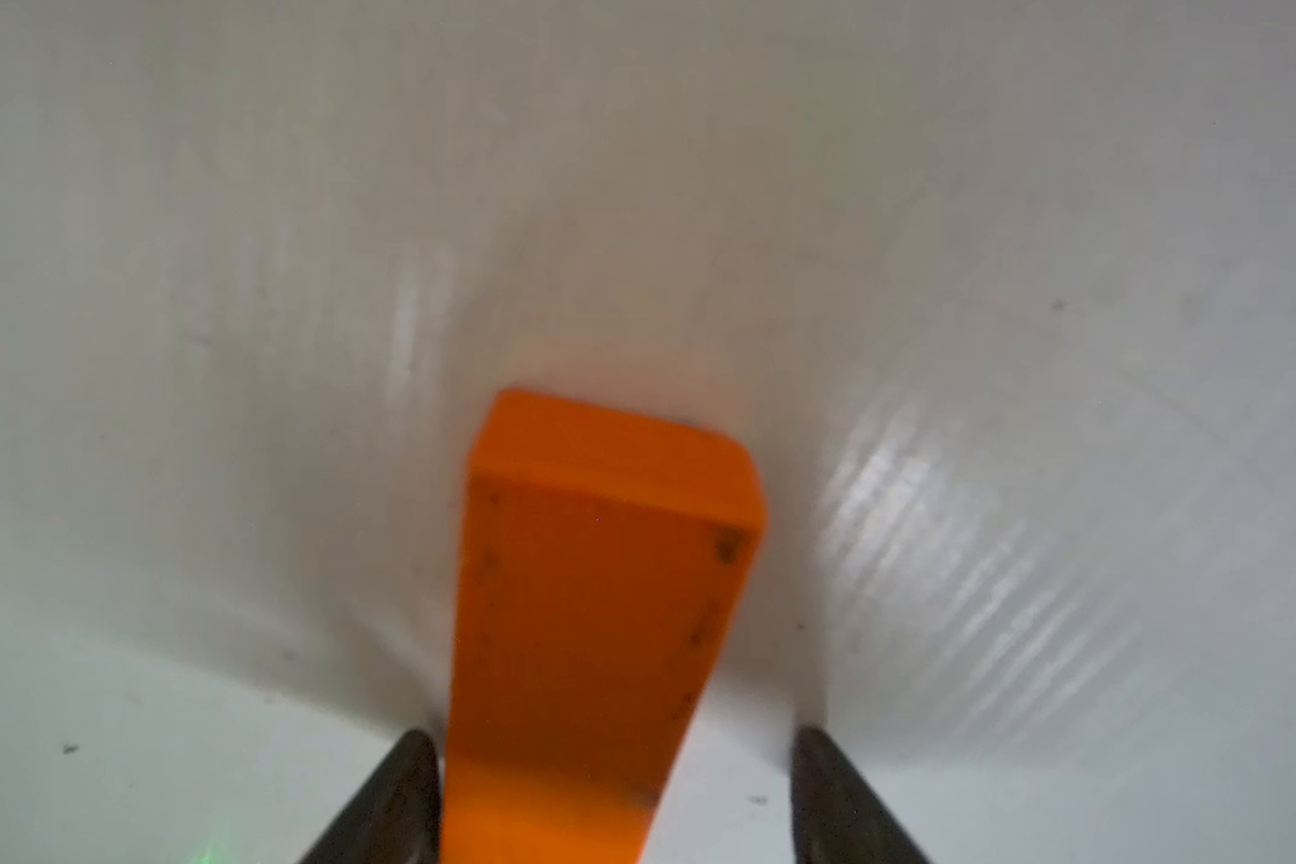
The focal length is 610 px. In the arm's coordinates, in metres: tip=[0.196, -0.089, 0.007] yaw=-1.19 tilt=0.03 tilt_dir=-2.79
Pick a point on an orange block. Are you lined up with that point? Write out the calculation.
Orange block: pixel (616, 506)
Going straight down, the gripper lands at: (615, 762)
Gap right in the image ≈ 0.000 m
Gap up in the image ≈ 0.055 m
Image right, in the arm's axes = (cos(yaw), sin(yaw)) = (cos(-1.19), sin(-1.19)) = (0.372, -0.928)
Image up, in the arm's axes = (-sin(yaw), cos(yaw)) = (0.928, 0.372)
Move = gap right * image right + gap up * image up = 0.000 * (0.372, -0.928) + 0.055 * (0.928, 0.372) = (0.051, 0.020) m
Target = tip + move = (0.196, -0.089) + (0.051, 0.020) = (0.247, -0.069) m
Distance to move = sqrt(0.051^2 + 0.020^2) = 0.055 m
Lined up (within 0.02 m)? 0.055 >= 0.02, so no
